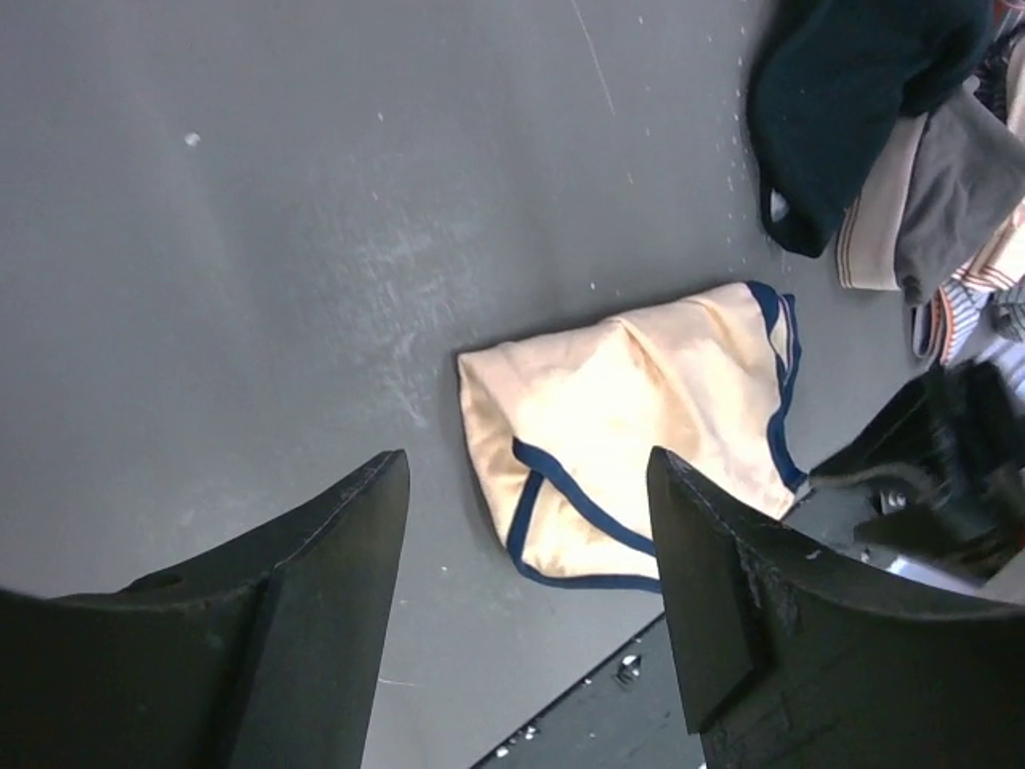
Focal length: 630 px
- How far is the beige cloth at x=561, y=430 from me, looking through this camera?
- Somewhere near 10.3 inches.
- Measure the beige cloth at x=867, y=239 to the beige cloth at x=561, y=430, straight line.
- Roughly 10.0 inches in a straight line.
